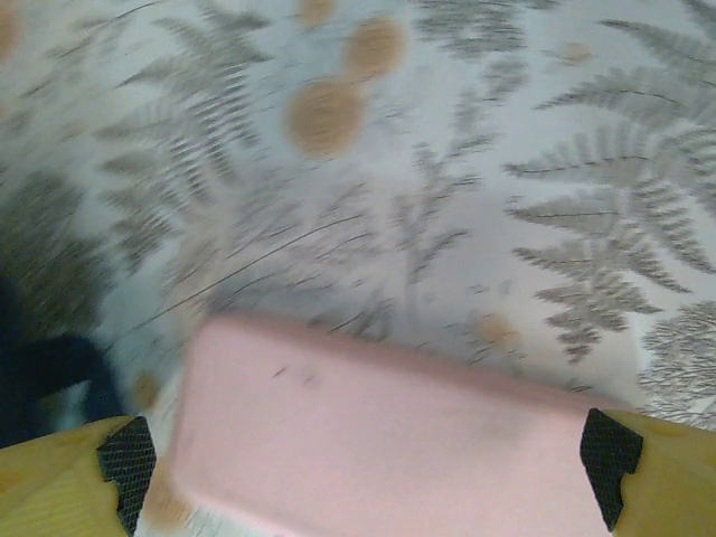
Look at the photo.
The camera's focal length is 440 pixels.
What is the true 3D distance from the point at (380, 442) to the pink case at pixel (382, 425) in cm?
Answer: Roughly 0.7cm.
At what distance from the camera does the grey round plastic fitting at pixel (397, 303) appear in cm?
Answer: I can't answer that: there isn't a grey round plastic fitting in the photo.
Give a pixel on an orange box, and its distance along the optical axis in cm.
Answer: The camera can't see the orange box from here.
